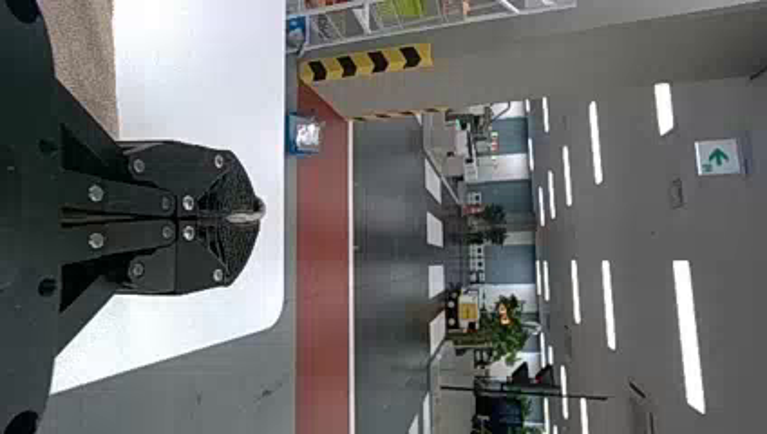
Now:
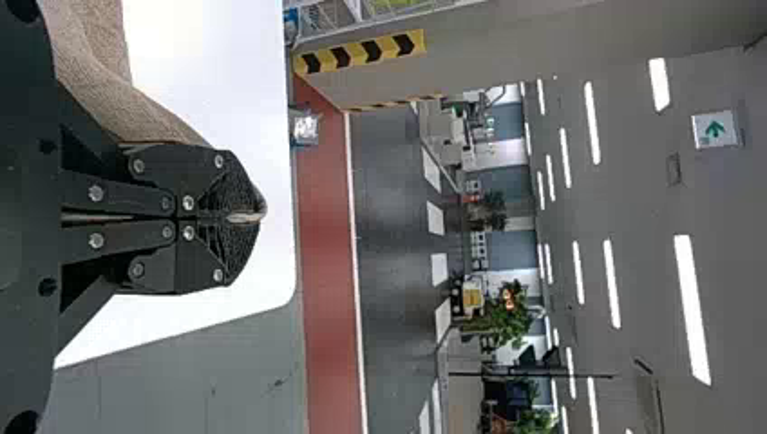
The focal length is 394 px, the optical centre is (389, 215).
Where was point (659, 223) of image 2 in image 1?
[659, 246]
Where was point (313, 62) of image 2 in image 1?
[320, 70]
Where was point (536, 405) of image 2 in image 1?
[527, 423]
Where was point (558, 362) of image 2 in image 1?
[551, 381]
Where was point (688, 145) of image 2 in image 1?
[690, 171]
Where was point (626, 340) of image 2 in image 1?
[622, 363]
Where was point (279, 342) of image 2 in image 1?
[269, 350]
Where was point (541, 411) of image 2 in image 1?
[532, 429]
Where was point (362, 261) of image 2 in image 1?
[358, 270]
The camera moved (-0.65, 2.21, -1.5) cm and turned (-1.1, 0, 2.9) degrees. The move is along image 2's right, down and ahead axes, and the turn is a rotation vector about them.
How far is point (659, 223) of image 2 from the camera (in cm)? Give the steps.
Match in image 1: (659, 246)
Lens distortion: small
With the camera's turn undone = (659, 246) rotated by (1.1, 0, -2.9) degrees = (660, 225)
Shift in y = 225 - 223 = 2 px, too small to triangulate
Depth by eye: about 395.0 cm
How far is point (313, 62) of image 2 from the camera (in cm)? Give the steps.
Match in image 1: (320, 70)
Lens distortion: small
With the camera's turn undone = (320, 70) rotated by (1.1, 0, -2.9) degrees = (312, 65)
Shift in y = 65 - 62 = 3 px, too small to triangulate
Depth by eye: about 233.9 cm
